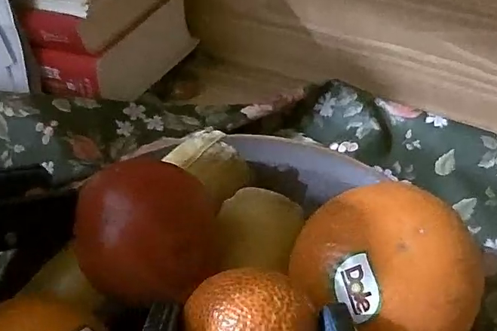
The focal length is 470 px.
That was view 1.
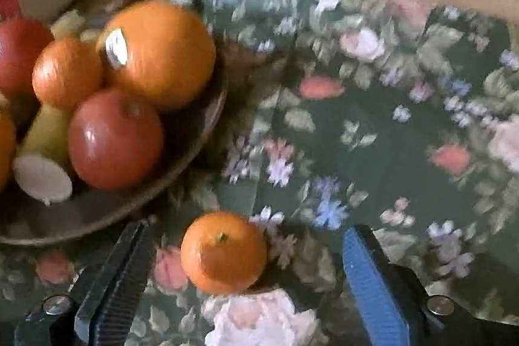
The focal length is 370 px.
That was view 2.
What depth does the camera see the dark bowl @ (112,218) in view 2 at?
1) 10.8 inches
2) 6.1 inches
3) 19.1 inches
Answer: 2
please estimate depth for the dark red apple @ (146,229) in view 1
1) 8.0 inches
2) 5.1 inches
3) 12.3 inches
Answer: 2
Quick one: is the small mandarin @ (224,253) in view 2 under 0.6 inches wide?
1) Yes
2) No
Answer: 2
